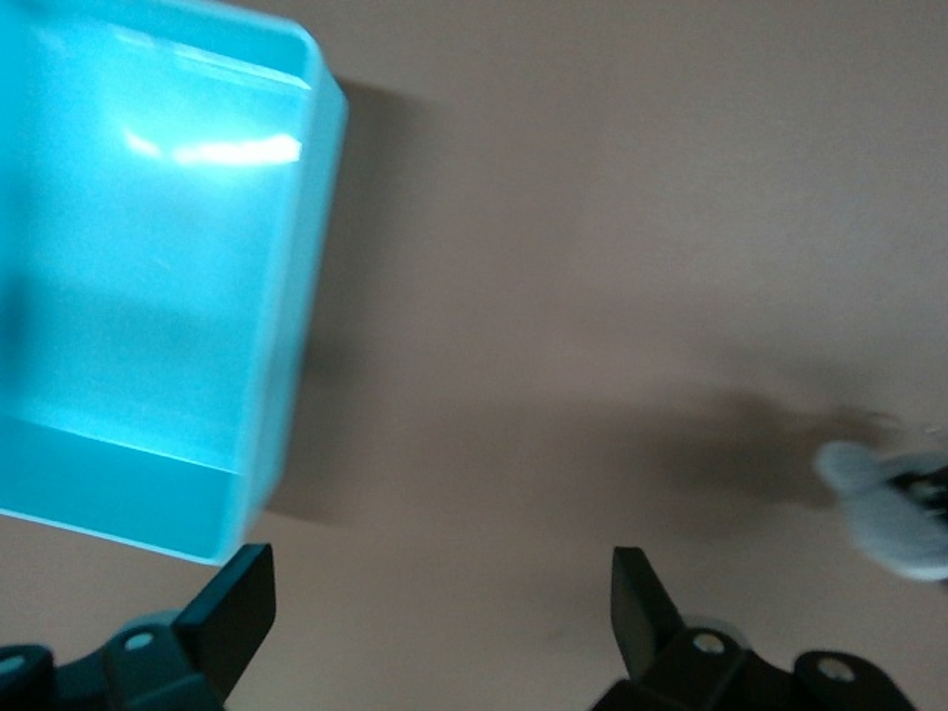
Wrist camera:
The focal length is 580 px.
Prompt: Relative to the gripper in the camera image, which side does the plush toy seen at (893, 499) leave unoccupied, right or left?
Response: left

Prompt: Dragging the container seen at (172, 129) to the left in the image: away from the centre or toward the centre?
Response: away from the centre

Prompt: Suppose a half-photo thumbnail must include the part of the container seen at (172, 129). Which half, left or right, should it show?
Response: left

Prompt: Does a rightward nudge carry the plush toy seen at (893, 499) toward the centre or away from the centre of the image?
Response: away from the centre

